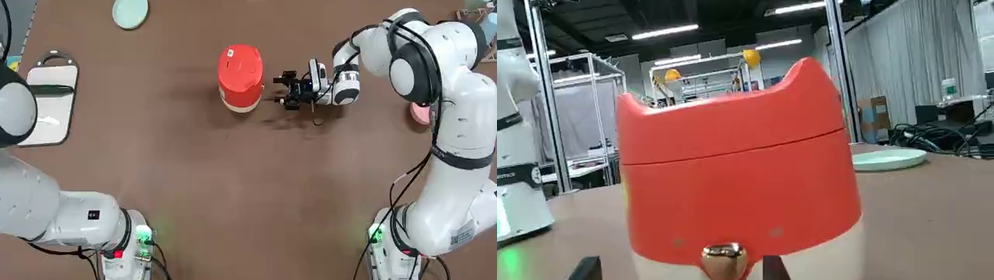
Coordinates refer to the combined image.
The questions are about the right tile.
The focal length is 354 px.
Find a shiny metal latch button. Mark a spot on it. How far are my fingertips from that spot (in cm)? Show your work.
Where the fingertips would meet: pixel (684, 263), depth ≈ 15.6 cm
Shiny metal latch button: pixel (725, 263), depth ≈ 19.1 cm
Forward = object depth - fingertip depth = 19.1 - 15.6 = 3.5 cm
Right of the fingertips ≈ 2.0 cm
Down from the fingertips ≈ 1.2 cm
Total distance = sqrt(forward^2 + right^2 + down^2) = sqrt(3.5^2 + 2.0^2 + 1.2^2) = 4.2 cm
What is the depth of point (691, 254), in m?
0.202
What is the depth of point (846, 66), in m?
1.336
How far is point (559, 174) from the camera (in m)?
1.377
